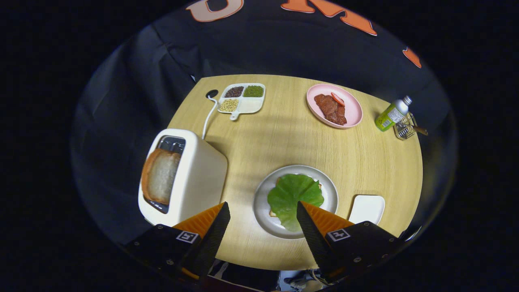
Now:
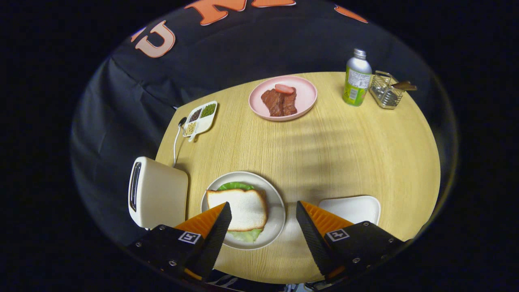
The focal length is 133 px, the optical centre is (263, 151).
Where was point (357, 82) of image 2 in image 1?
[394, 117]
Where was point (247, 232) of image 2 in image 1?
hidden
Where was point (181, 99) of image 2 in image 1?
[202, 69]
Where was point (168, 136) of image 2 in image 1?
[190, 106]
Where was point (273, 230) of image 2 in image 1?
hidden
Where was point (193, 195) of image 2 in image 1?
[232, 181]
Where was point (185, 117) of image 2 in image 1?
[215, 90]
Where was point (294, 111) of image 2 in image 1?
[345, 122]
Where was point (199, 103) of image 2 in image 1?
[235, 80]
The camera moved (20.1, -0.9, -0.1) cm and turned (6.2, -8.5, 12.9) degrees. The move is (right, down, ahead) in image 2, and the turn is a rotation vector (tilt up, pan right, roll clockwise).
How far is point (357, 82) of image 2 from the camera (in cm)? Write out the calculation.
Match in image 1: (394, 117)
Lens distortion: too large to triangulate
Depth by eye ≈ 21.0 cm
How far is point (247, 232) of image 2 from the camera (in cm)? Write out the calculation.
Match in image 1: hidden, so can't triangulate
Depth by eye ≈ 22.4 cm
